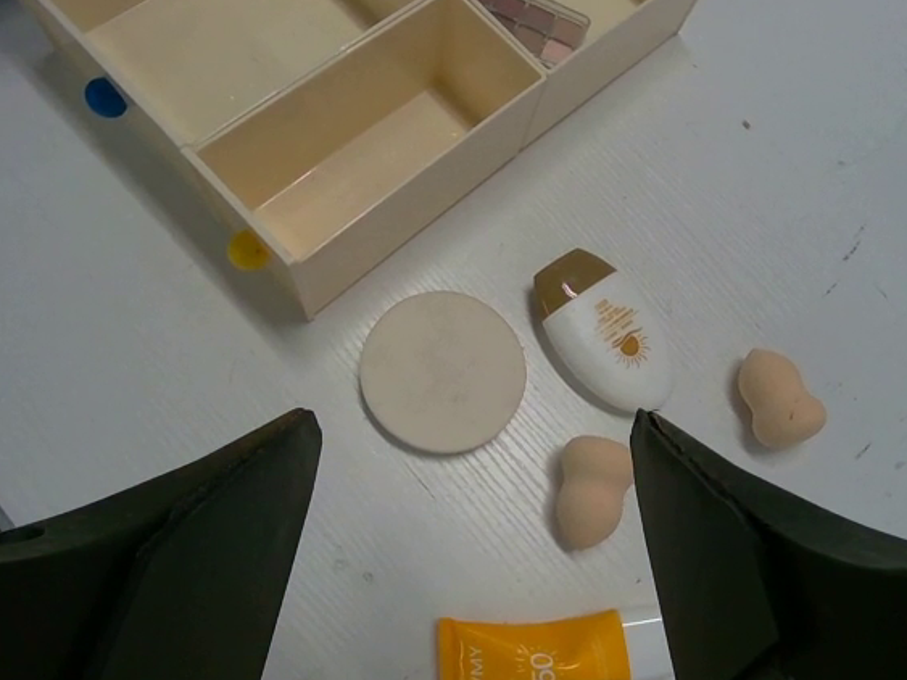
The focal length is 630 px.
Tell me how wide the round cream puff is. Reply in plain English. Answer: 8.7 centimetres, roughly.
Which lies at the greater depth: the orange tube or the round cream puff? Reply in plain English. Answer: The round cream puff is more distant.
